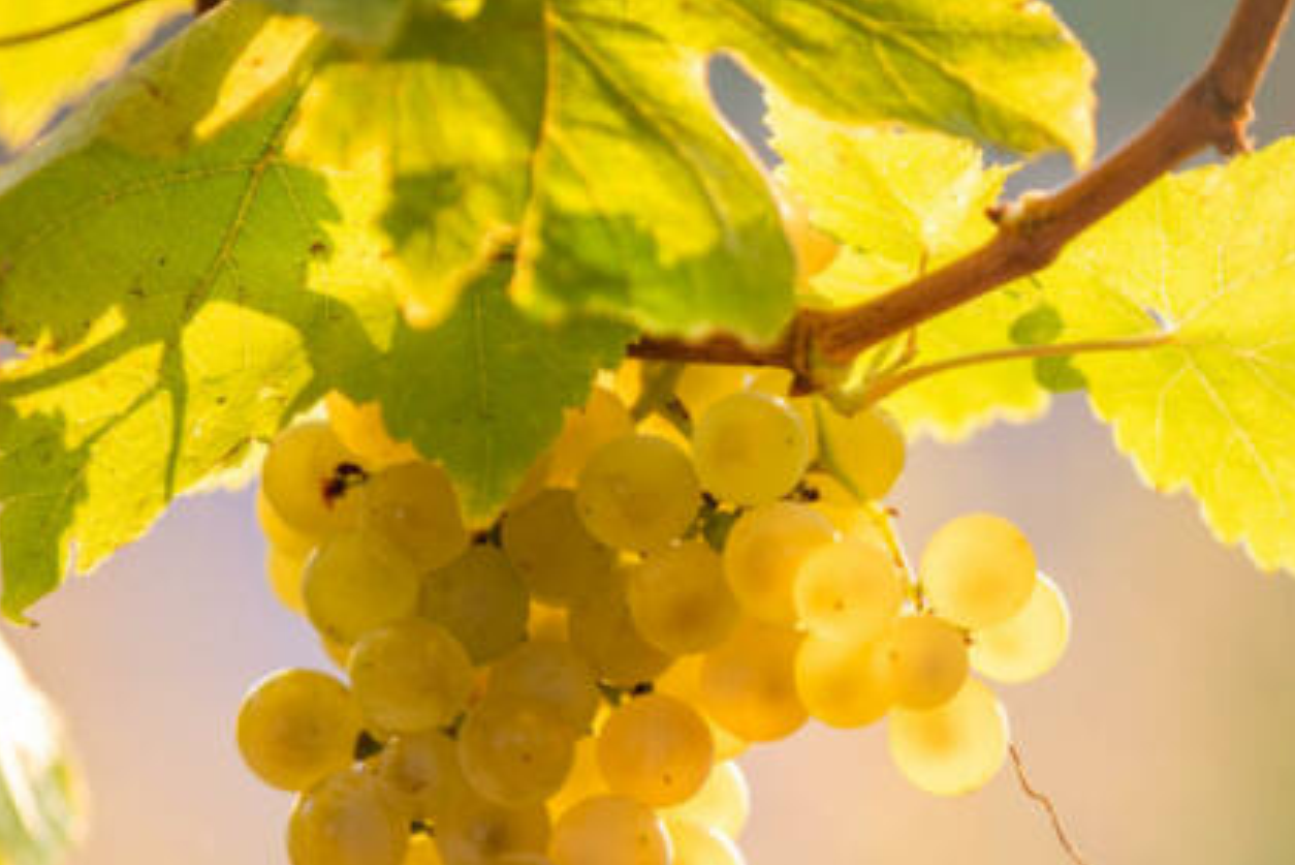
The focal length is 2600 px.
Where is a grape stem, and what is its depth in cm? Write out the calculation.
Position in the image: (989, 358)
Opposite edges: (838, 395), (1175, 330)
Span in pixels = √((1175 - 838)² + (395 - 330)²) = 343 px
Physical span ≈ 4.3 cm
Depth = focal length · physical span / span in pixels = 2600 · 4.3 / 343 = 32.6 cm
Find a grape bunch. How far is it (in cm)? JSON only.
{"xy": [580, 829], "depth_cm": 33.5}
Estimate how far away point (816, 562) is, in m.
0.314
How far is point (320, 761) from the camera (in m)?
0.343
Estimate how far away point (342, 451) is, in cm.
33.8
